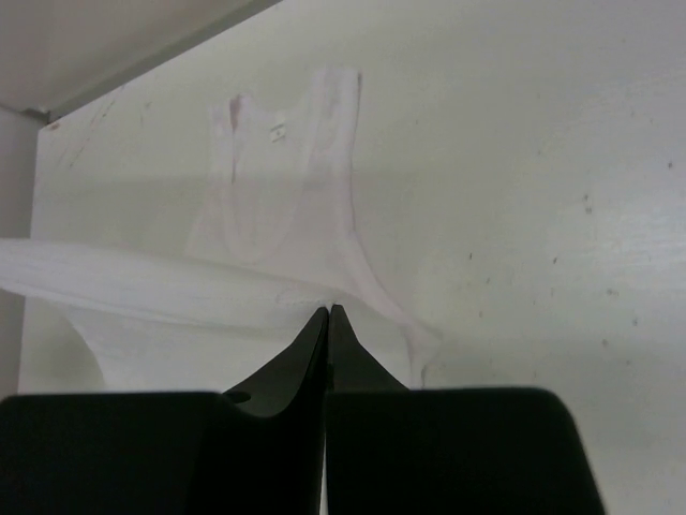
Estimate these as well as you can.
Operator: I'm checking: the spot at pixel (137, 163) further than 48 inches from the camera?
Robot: no
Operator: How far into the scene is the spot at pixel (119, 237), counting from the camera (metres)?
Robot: about 0.522 metres
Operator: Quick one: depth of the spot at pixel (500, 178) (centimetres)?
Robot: about 28.4 centimetres
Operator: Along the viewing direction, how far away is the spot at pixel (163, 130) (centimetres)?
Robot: about 49.4 centimetres
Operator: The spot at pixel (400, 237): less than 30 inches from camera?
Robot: yes
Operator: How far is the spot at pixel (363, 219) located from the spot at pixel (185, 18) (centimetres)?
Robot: about 34.4 centimetres
